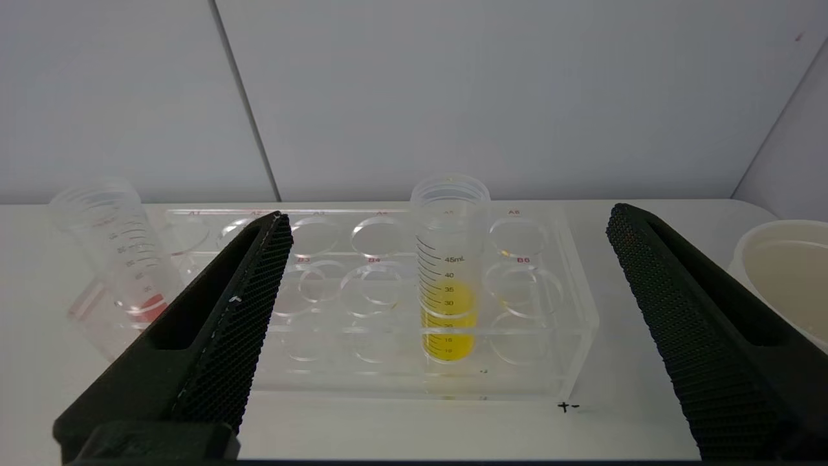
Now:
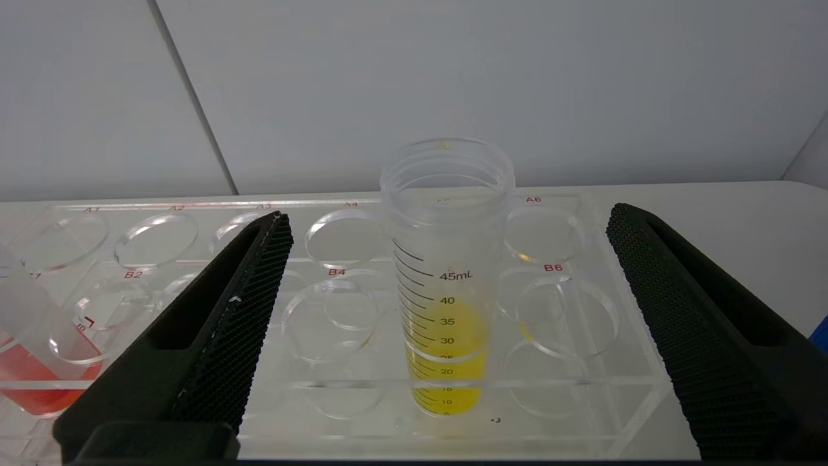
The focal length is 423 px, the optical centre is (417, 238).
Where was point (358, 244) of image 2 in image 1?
[381, 241]
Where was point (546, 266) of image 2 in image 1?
[518, 259]
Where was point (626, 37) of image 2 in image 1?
[589, 84]
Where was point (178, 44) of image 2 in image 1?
[246, 87]
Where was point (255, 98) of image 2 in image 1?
[301, 126]
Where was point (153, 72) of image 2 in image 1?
[224, 106]
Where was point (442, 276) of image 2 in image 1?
[446, 259]
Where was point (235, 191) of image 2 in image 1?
[279, 198]
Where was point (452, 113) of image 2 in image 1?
[455, 139]
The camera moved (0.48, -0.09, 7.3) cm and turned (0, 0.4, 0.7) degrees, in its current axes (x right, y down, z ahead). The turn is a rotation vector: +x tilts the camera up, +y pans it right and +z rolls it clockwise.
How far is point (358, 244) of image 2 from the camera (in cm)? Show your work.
In image 1: (381, 241)
Lens distortion: small
Without the rotation = (381, 241) rotated by (0, -0.4, -0.7) degrees = (378, 241)
Shift in x = 378 - 358 = 20 px
Pixels from centre = 378 - 417 = -39 px
Depth = (focal length * move right - pixels from centre * move ahead) / shift = (423 * 0.48 - (-39) * 7.3) / 20 = (203.04 - (-284.7)) / 20 = 487.74 / 20 = 24.4 cm
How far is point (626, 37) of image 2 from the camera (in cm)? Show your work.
In image 1: (589, 84)
Lens distortion: small
Without the rotation = (589, 84) rotated by (0, -0.4, -0.7) degrees = (584, 82)
Shift in y = 82 - 37 = 45 px
Pixels from centre = 82 - 238 = -156 px
Depth = (focal length * move down - pixels from centre * move ahead) / shift = (423 * (-0.09) - (-156) * 7.3) / 45 = (-38.07 - (-1138.8)) / 45 = 1100.73 / 45 = 24.5 cm
